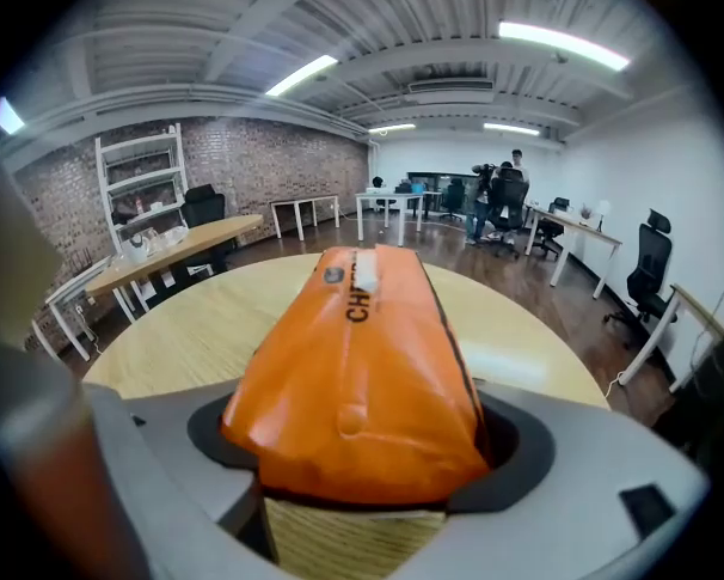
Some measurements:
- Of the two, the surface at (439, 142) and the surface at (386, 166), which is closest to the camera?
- The surface at (439, 142)
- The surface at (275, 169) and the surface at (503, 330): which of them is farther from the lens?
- The surface at (275, 169)
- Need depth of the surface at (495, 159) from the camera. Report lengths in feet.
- Roughly 11.0 ft
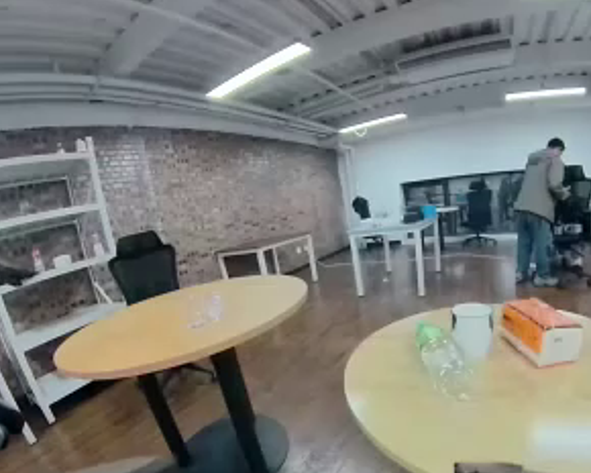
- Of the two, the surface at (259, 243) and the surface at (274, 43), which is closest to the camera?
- The surface at (274, 43)
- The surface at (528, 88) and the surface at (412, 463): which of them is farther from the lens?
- The surface at (528, 88)
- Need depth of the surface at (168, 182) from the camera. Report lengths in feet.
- Roughly 11.9 ft
